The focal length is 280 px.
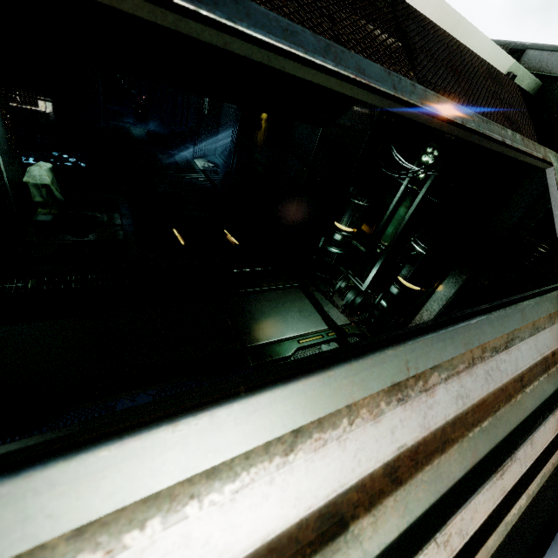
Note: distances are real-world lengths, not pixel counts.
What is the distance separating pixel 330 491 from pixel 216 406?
0.90 feet

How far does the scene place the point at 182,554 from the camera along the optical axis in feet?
1.17

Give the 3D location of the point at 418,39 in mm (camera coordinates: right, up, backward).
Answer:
(1114, 1905, -2221)

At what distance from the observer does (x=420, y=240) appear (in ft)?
16.4

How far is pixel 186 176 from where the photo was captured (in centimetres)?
1229

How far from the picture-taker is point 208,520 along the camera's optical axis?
0.38m

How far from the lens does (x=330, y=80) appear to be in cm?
61

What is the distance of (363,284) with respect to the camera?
657 centimetres

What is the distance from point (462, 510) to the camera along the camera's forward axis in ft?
2.24

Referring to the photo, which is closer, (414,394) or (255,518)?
(255,518)

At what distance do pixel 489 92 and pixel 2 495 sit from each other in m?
4.09

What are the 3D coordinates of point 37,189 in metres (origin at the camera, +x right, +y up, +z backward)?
(-5.08, 1.88, -5.86)

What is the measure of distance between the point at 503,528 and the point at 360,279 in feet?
20.1

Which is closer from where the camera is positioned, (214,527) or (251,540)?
(214,527)

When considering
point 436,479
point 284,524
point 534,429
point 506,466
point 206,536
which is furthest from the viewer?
point 534,429

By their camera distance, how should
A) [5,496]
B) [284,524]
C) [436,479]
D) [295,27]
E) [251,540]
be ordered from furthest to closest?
[436,479] > [295,27] > [284,524] > [251,540] > [5,496]

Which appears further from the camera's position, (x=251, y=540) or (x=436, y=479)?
(x=436, y=479)

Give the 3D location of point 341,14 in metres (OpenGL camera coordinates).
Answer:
(0.38, 1.60, -1.69)

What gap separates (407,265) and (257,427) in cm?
531

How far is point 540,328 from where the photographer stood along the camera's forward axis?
107 cm

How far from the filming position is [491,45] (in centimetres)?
323

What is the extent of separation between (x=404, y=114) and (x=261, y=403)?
2.70 ft

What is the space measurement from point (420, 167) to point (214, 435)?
5.94 m
